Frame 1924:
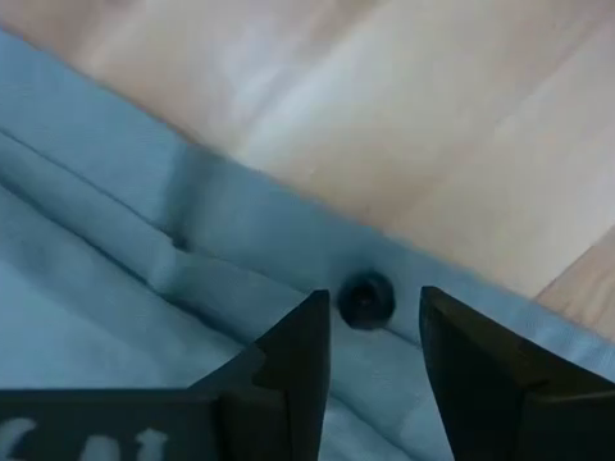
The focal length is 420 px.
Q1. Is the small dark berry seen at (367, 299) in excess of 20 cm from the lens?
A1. Nope

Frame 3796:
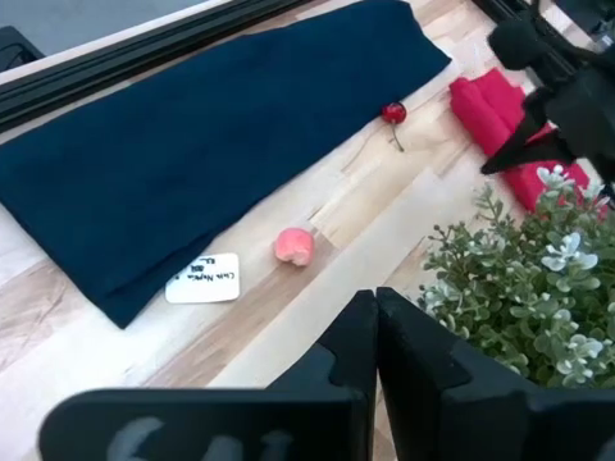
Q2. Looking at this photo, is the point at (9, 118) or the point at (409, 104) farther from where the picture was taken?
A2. The point at (409, 104)

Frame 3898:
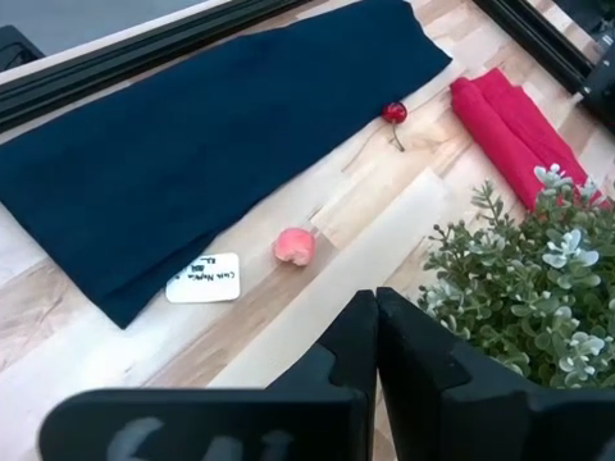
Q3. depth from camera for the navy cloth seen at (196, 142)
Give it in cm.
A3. About 34.2 cm

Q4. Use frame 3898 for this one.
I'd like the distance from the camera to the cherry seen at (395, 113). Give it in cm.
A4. About 42.4 cm

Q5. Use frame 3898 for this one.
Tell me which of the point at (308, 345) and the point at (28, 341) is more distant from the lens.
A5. The point at (308, 345)

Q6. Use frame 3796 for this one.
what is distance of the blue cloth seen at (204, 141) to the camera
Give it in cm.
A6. About 34.5 cm

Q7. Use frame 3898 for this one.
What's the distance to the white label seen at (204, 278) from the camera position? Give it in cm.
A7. About 29.9 cm

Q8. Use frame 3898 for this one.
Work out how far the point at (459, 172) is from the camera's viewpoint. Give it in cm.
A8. About 43.5 cm

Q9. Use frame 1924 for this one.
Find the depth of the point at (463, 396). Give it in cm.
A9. About 7.6 cm

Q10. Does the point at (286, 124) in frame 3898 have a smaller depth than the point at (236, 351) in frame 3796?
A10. Nope

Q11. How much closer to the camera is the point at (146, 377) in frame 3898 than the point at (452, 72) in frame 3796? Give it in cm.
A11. 24.8 cm

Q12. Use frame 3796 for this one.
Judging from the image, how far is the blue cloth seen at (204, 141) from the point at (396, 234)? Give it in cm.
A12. About 18.3 cm

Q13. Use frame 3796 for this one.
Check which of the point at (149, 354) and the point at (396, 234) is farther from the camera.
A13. The point at (396, 234)

